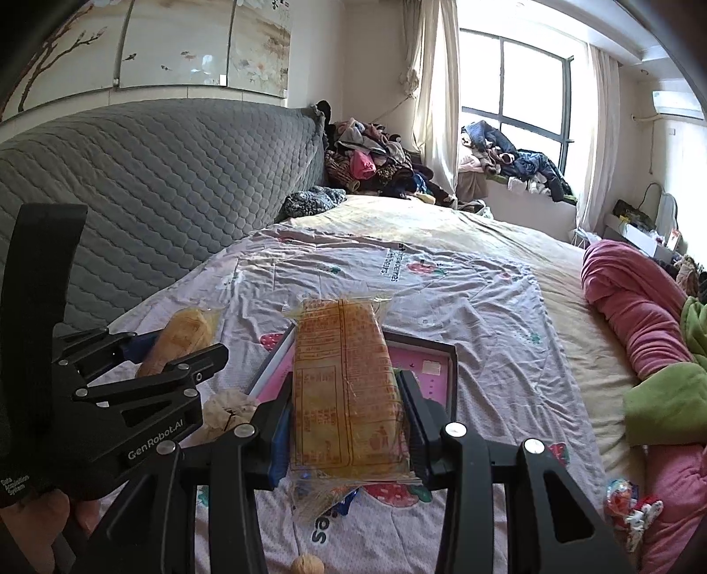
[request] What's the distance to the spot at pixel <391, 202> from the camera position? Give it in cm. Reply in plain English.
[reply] I'd say 145.5 centimetres.
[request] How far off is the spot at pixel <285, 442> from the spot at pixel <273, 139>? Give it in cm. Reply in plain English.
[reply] It's about 136.2 centimetres.
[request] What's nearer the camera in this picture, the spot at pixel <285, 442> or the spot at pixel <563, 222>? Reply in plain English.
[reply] The spot at pixel <285, 442> sits closer.
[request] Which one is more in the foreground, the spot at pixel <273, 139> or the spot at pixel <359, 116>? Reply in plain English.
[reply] It's the spot at pixel <273, 139>.
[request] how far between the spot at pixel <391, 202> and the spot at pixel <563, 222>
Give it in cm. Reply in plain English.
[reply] Roughly 205.6 centimetres in a straight line.
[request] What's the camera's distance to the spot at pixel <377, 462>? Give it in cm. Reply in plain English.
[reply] Approximately 7.7 centimetres.
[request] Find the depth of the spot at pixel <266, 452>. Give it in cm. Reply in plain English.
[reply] I'd say 6.8 centimetres.
